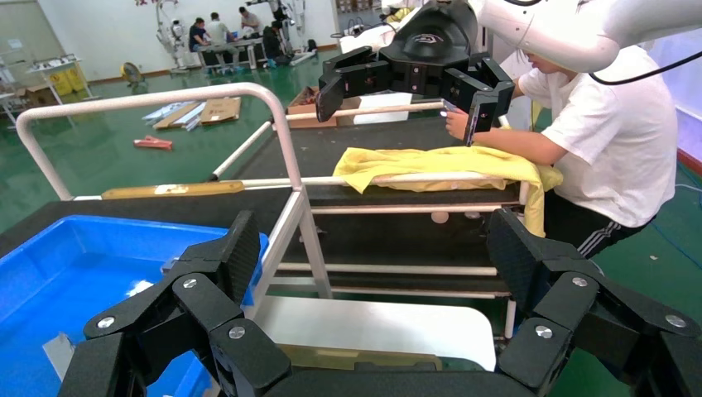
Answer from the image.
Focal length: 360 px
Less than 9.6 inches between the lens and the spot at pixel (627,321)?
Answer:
yes
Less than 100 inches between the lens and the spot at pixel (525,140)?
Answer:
yes
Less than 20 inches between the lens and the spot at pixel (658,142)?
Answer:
no
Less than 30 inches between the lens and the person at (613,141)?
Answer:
no
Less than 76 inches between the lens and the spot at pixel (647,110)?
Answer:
yes
